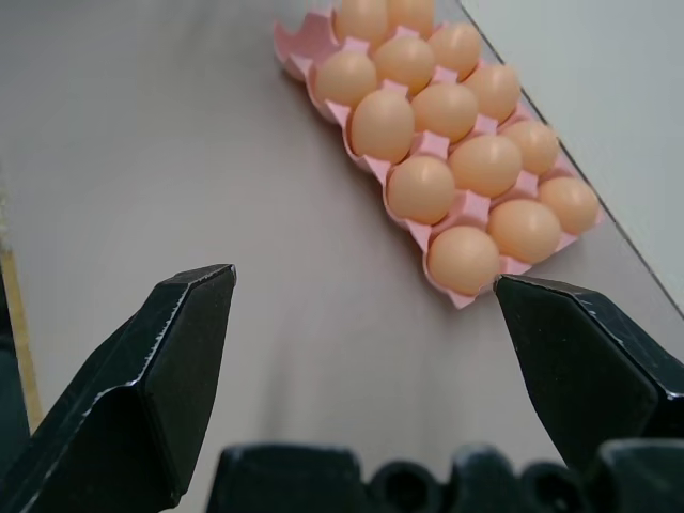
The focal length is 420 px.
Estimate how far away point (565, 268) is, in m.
0.291
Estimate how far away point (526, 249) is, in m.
0.241
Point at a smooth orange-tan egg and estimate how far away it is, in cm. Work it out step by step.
Location: (571, 198)
Opposite edges: (553, 179), (591, 226)
Apparent size = sqrt((591 - 553)^2 + (226 - 179)^2) = 60 px
True size: about 3.8 cm
Depth = focal length * true size / apparent size = 420 * 3.8 / 60 = 26.6 cm
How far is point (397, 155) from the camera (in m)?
0.256
